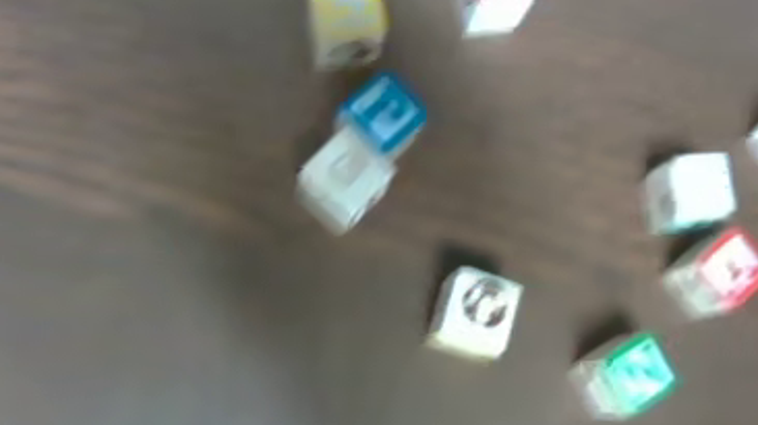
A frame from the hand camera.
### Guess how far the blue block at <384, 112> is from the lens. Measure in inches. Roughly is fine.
I'd estimate 12 inches.

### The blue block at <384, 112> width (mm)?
The blue block at <384, 112>: about 31 millimeters.

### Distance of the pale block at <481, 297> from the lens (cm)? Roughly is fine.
Depth: 29 centimeters.

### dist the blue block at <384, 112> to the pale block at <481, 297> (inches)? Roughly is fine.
Around 4 inches, point to point.

